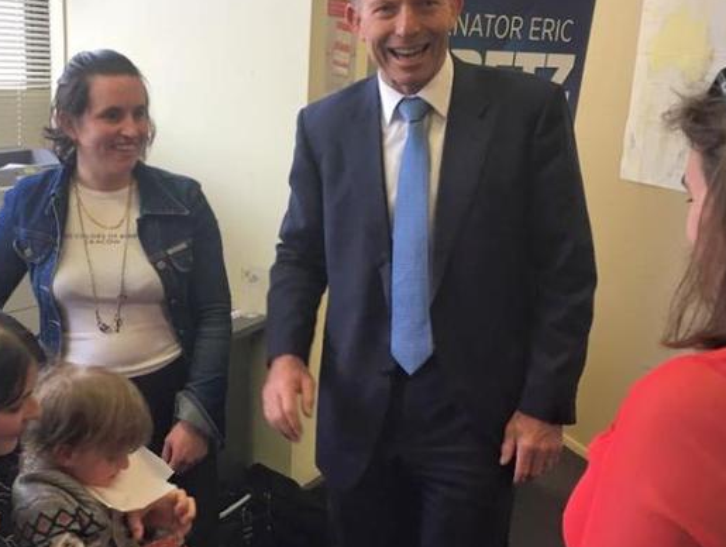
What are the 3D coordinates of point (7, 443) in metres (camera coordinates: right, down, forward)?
(-0.49, 0.23, 1.10)

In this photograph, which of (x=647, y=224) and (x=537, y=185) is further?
(x=647, y=224)

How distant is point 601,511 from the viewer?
0.76m

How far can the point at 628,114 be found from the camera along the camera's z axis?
3.11 metres

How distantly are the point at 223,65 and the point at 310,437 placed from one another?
1282 millimetres

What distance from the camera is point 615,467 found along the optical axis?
0.74 meters

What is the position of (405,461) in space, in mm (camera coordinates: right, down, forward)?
(79, 353, 1533)

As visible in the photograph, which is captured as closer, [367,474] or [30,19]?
[367,474]

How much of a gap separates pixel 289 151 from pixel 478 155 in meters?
1.21

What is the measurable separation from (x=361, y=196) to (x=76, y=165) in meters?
0.62

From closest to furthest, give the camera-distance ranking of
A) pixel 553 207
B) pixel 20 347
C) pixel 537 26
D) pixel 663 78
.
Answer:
pixel 20 347 < pixel 553 207 < pixel 537 26 < pixel 663 78

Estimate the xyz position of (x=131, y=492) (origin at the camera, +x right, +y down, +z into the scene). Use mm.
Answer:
(-391, 370, 1359)

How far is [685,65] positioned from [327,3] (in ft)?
4.25

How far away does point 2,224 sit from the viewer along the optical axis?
1.66 metres

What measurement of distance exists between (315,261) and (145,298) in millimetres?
351

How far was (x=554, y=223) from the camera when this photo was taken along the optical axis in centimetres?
141

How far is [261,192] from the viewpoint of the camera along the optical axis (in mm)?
2633

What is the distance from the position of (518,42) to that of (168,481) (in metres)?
1.39

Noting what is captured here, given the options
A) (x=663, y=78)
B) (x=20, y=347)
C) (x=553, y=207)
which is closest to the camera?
(x=20, y=347)

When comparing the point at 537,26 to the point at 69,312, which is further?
the point at 537,26

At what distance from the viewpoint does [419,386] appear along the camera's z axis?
1465 millimetres

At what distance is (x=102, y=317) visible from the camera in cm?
162

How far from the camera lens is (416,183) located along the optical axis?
1.43 meters
